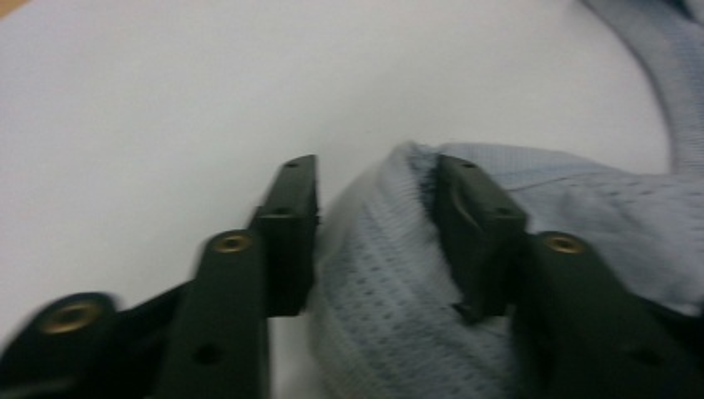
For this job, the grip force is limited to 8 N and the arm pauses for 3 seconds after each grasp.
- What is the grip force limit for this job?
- 8 N
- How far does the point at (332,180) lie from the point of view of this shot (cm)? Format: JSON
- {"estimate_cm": 11.4}
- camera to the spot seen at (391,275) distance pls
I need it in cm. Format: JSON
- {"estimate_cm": 8.8}
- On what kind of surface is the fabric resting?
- The fabric is resting on a plain white surface.
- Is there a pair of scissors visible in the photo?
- No, there are no scissors in view.
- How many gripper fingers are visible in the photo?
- Two gripper fingers
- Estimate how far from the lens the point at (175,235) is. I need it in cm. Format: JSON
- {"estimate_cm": 11.5}
